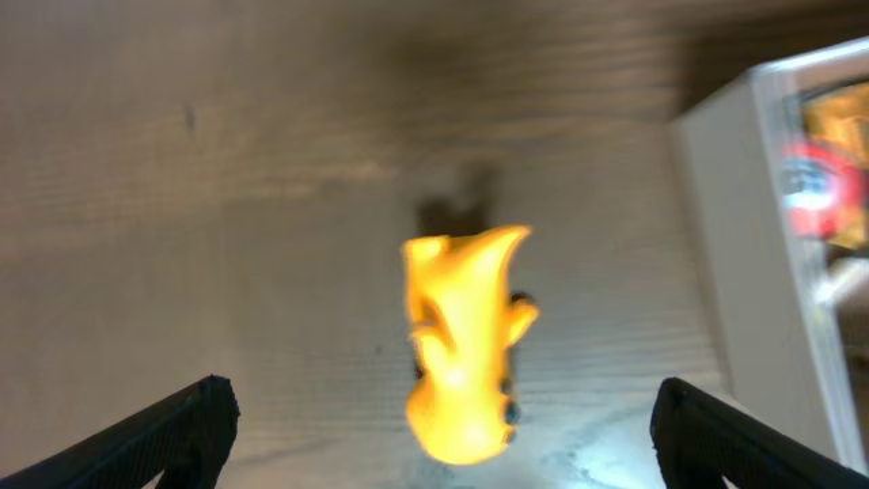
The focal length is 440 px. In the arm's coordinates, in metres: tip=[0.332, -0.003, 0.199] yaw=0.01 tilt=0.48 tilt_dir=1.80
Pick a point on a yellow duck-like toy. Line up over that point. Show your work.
Yellow duck-like toy: at (469, 323)
Where the gripper would land: (466, 309)
Offset right in the picture ≈ 0.002 m
Offset up in the picture ≈ -0.009 m
Picture right, in the arm's axes = (cos(yaw), sin(yaw)) = (cos(0.01), sin(0.01)) = (1.000, 0.010)
Picture up, in the arm's axes = (-sin(yaw), cos(yaw)) = (-0.010, 1.000)
Move = offset right × picture right + offset up × picture up = 0.002 × (1.000, 0.010) + (-0.009) × (-0.010, 1.000) = (0.002, -0.009) m
New position = tip + move = (0.332, -0.003) + (0.002, -0.009) = (0.334, -0.012) m
Distance to move = √(0.002² + (-0.009)²) = 0.009 m
Lined up to begin with (within 0.02 m)? 0.009 < 0.02, so yes
